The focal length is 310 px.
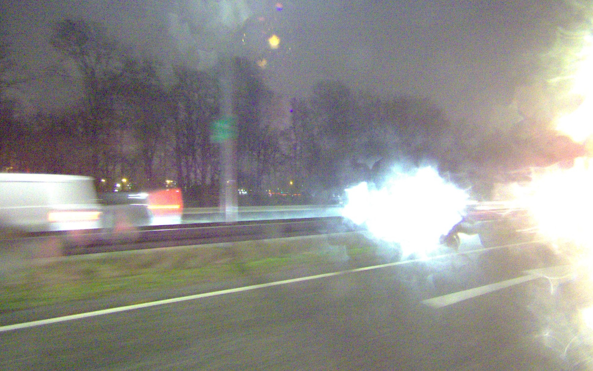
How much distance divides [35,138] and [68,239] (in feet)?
56.7

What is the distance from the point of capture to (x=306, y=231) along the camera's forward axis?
270 inches

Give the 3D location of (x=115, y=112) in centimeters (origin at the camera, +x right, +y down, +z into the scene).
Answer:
(-955, -370, 1648)

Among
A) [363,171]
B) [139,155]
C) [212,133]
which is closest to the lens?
[212,133]

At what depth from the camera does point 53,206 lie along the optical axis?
6999mm

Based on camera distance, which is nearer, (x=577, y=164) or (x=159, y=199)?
(x=159, y=199)

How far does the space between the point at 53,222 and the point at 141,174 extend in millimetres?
11152

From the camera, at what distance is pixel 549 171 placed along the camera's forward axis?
41.7 meters

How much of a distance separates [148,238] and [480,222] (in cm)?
1092

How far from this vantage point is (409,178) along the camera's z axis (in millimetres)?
29233

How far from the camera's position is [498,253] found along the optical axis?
6.88 metres

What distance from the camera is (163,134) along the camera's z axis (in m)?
18.1

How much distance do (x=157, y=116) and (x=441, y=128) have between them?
84.7 feet

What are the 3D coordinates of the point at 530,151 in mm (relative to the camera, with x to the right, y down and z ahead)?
(50136, -7004, 66097)

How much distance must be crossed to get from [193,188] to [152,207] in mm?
8027

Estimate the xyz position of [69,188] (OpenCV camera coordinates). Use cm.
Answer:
(-527, 7, 724)

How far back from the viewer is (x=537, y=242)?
28.1 feet

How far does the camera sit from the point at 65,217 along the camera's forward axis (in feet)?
23.3

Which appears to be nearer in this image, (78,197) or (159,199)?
(78,197)

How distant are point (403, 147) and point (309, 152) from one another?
550 inches

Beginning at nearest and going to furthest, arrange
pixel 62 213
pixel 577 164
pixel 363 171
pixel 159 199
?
pixel 62 213 → pixel 159 199 → pixel 363 171 → pixel 577 164

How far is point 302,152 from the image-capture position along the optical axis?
3948 centimetres

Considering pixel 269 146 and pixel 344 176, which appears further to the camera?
pixel 269 146
